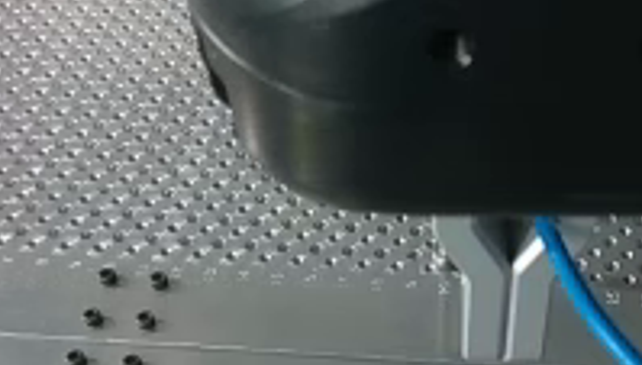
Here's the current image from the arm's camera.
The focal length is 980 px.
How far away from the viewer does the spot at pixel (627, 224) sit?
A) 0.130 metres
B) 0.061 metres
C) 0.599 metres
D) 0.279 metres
C

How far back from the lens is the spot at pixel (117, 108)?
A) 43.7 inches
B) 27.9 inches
B

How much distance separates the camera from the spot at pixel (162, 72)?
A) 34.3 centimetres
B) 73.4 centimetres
B

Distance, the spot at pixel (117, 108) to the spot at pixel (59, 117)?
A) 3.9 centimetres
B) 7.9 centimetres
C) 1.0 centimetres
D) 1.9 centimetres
A

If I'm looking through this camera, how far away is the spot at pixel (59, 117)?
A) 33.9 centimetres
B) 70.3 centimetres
B

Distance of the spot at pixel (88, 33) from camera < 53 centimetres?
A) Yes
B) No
B

